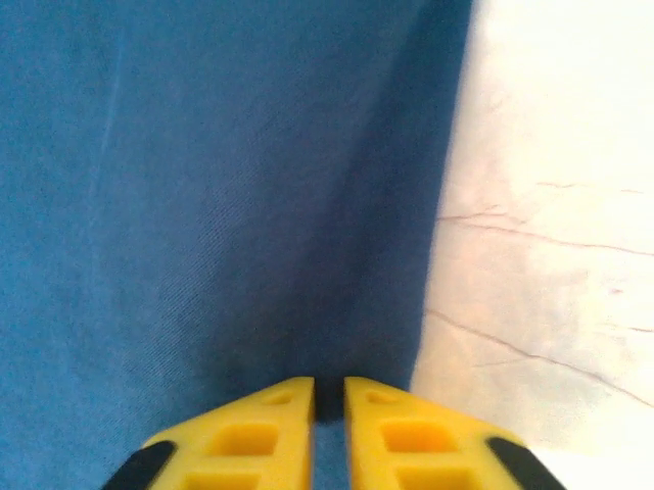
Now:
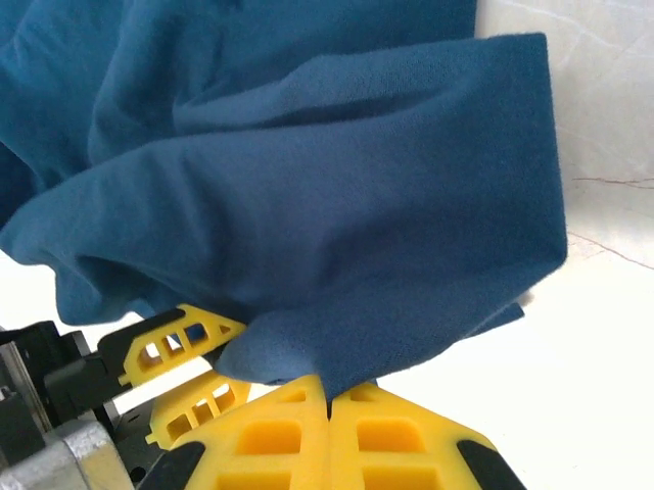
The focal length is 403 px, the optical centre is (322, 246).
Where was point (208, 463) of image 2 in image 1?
on the gripper
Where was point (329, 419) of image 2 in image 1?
on the gripper
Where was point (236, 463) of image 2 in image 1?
on the gripper
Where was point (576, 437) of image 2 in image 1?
out of view
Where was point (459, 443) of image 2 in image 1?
on the gripper
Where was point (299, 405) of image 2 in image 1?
on the gripper
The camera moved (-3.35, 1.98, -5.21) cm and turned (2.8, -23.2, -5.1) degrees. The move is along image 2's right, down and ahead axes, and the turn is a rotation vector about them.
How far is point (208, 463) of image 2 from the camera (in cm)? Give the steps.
Same point in image 1: it moves with the camera, so can't triangulate
Estimated depth ~ 5.8 cm
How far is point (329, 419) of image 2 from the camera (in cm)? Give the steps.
Same point in image 1: it moves with the camera, so can't triangulate
Estimated depth ~ 7.0 cm
